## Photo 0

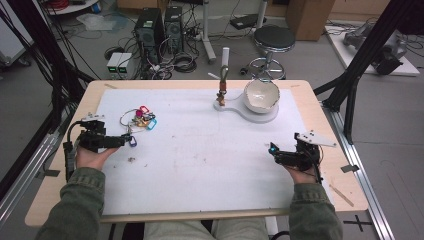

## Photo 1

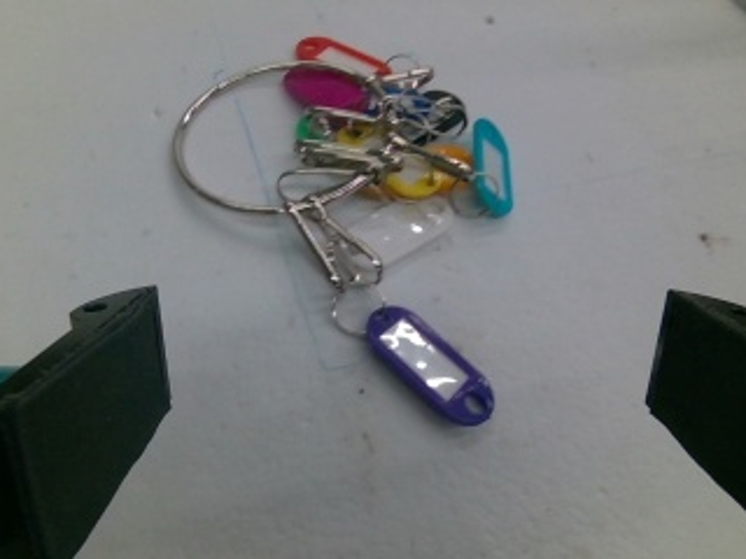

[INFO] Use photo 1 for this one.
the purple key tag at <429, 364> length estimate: 1.9 inches.
